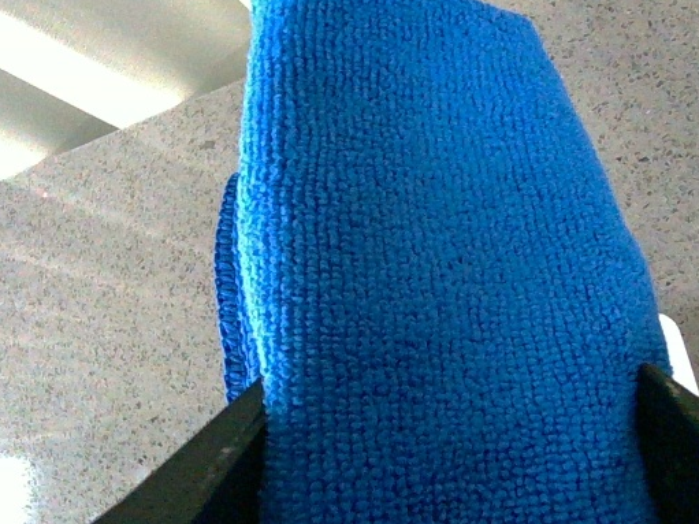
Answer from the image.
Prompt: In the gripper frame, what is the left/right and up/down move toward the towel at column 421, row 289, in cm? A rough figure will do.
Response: 1 centimetre left and 2 centimetres up

